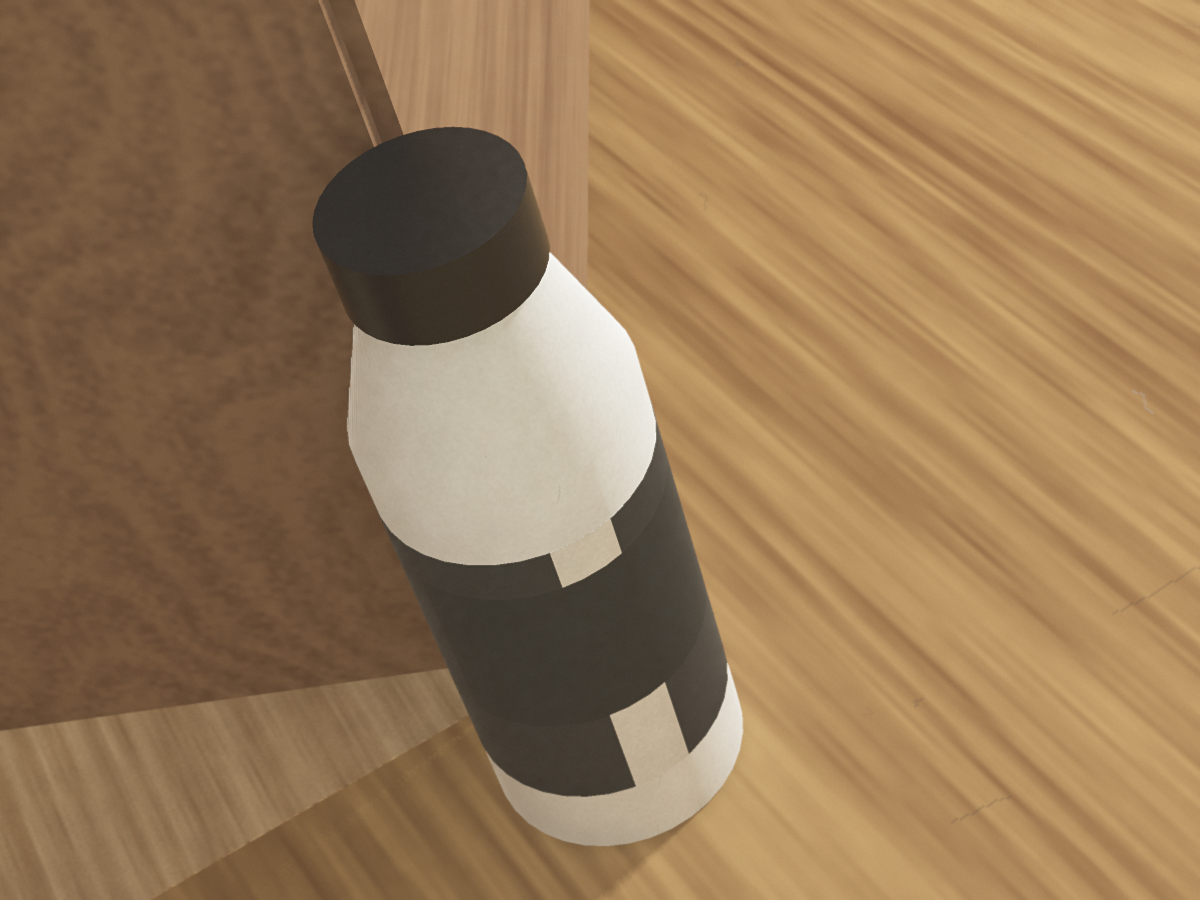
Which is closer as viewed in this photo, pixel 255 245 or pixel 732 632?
pixel 255 245

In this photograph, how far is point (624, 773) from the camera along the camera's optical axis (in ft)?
1.152

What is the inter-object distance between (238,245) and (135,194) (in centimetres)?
1.7

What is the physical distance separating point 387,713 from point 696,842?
0.218 ft

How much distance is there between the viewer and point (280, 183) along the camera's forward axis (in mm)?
317

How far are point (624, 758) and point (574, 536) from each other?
0.173 feet

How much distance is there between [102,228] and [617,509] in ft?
0.288

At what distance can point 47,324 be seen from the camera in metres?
0.337

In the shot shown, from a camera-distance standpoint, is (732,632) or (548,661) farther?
(732,632)

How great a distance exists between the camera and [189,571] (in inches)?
14.97

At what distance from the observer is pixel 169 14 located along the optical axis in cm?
29.5

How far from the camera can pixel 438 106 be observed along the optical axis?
343mm

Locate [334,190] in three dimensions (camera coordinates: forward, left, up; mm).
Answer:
(297, 36, 36)

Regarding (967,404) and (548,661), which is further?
(967,404)

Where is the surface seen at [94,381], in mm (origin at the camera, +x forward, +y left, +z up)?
(346, 81, 11)

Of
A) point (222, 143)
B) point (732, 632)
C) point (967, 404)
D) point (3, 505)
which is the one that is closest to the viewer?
point (222, 143)

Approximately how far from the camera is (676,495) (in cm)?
33.5

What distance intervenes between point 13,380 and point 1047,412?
19.0 cm

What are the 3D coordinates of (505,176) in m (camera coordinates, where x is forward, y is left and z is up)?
(0.291, 0.013, 0.037)

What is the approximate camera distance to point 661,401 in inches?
17.16

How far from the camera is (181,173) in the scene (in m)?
0.315

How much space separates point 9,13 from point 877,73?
0.245m

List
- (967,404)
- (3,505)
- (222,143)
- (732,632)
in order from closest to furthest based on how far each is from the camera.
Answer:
(222,143) → (3,505) → (732,632) → (967,404)
